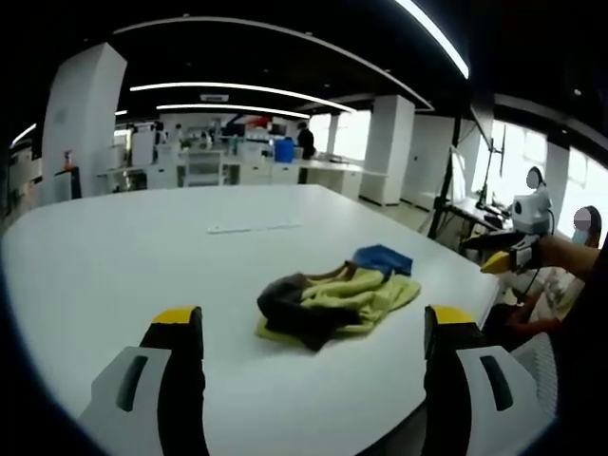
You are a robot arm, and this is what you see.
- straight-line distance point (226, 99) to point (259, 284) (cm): 604.5
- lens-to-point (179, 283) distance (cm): 31.7
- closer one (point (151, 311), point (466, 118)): point (151, 311)
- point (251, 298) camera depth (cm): 32.6
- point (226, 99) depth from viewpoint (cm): 454.9
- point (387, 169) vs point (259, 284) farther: point (387, 169)
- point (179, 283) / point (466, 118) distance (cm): 529.9
